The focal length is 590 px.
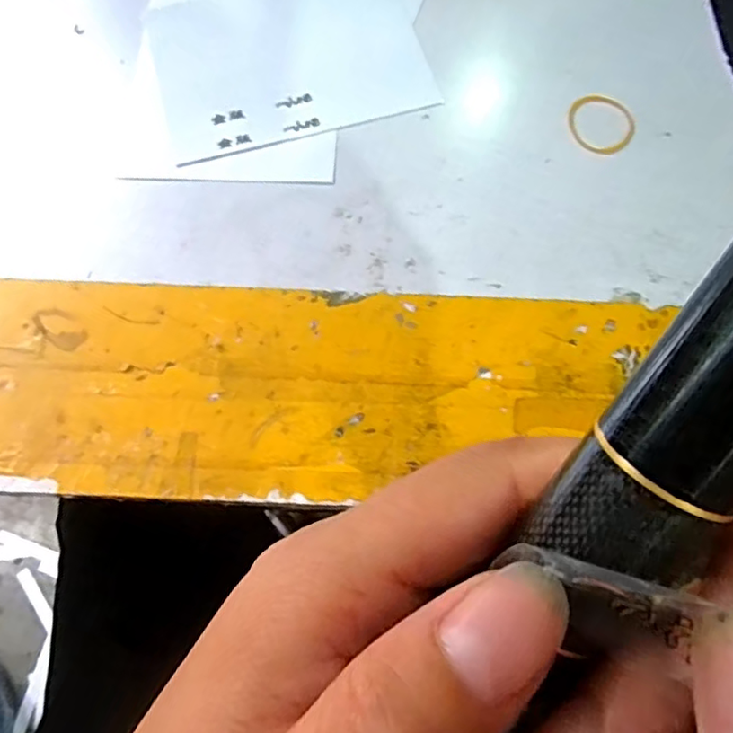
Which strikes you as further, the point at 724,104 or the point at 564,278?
the point at 724,104

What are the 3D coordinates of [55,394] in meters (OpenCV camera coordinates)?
(-0.157, 0.014, 0.298)

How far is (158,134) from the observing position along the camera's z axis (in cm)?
35.4

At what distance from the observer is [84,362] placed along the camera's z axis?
303 mm

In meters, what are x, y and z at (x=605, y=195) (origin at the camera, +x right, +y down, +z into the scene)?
(0.138, -0.098, 0.340)

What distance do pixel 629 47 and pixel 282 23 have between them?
217mm

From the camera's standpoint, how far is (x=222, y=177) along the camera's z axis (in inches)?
13.48

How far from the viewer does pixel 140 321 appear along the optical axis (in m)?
0.311

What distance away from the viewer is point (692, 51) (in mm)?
363

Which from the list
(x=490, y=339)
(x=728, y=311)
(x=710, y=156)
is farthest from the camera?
(x=710, y=156)

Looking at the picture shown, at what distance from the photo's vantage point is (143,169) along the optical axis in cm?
34.7

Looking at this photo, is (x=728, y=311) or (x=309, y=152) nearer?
(x=728, y=311)

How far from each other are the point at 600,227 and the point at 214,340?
22.2 centimetres

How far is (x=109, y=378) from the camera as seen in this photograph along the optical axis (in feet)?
0.987

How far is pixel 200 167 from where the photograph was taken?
34.4 cm

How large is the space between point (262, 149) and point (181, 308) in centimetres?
10.9

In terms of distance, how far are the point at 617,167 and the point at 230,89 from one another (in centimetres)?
23.6

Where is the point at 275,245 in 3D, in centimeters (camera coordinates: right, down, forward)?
(-5.1, -6.7, 32.8)

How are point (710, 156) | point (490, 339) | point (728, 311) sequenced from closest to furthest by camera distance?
point (728, 311) < point (490, 339) < point (710, 156)

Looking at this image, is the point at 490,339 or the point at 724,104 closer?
the point at 490,339

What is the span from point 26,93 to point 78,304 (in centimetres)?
15.9

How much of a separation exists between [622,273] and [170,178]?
26.0 centimetres

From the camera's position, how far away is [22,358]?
1.003 ft
